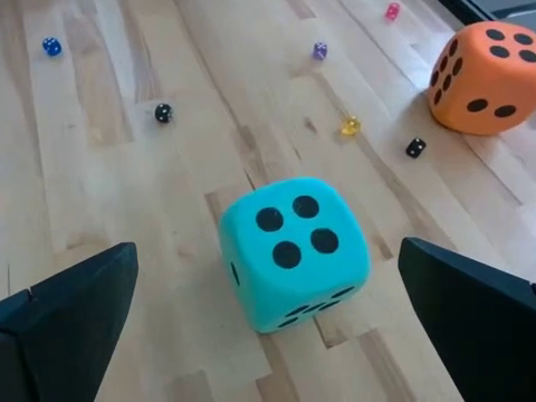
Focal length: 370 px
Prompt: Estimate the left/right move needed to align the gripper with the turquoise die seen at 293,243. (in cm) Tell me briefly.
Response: Best guess: 2.0 centimetres right.

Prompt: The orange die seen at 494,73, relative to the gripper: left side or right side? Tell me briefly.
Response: Hmm, right.

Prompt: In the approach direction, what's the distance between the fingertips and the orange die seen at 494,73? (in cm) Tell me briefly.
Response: It's 23.9 centimetres.

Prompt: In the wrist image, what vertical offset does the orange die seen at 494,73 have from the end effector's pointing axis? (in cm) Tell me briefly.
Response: You need 4.8 centimetres up.

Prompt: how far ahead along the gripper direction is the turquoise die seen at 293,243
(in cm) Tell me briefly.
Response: Looks like 10.1 centimetres.

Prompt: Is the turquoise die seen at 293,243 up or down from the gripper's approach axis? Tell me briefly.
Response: It's down.

